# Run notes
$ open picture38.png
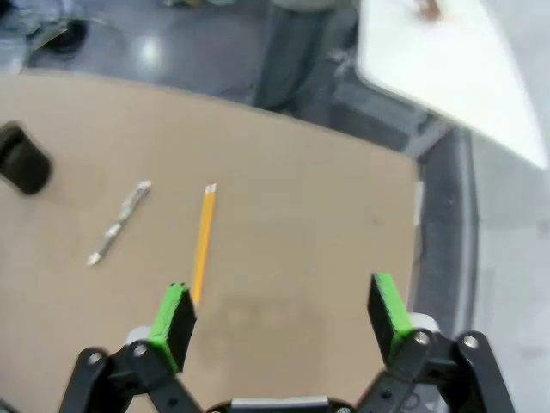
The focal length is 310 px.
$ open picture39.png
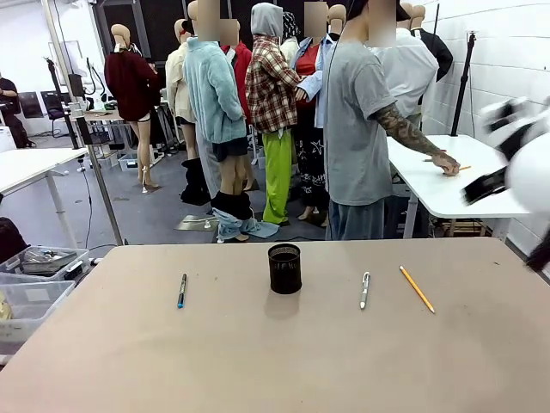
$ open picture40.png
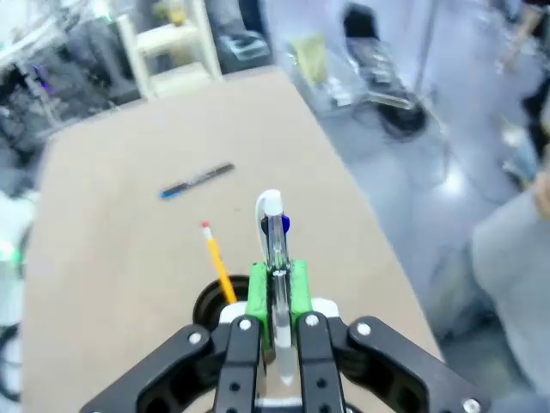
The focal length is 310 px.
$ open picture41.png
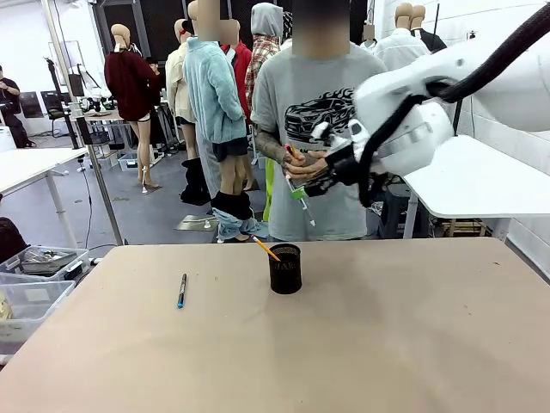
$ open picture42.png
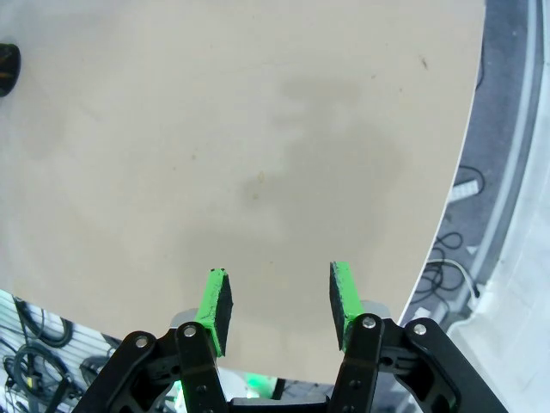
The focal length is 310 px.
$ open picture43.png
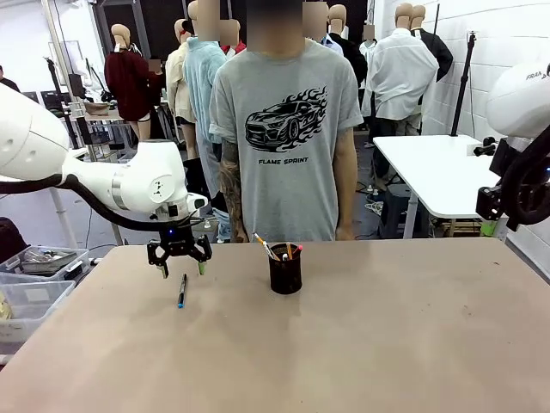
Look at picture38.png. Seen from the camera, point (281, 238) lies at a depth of 437 mm.
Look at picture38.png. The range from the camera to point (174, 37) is 1705 mm.
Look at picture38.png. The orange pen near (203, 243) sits 416 mm from the camera.
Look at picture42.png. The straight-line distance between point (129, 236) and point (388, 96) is 348 mm.
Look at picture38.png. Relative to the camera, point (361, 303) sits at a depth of 423 mm.
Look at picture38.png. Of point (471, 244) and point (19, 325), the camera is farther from point (471, 244).
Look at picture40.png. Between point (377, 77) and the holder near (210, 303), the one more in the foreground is the holder near (210, 303).
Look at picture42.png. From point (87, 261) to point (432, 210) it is 456 mm.
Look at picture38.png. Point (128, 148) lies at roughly 448 mm from the camera.
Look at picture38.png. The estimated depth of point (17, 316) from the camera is 329 mm.
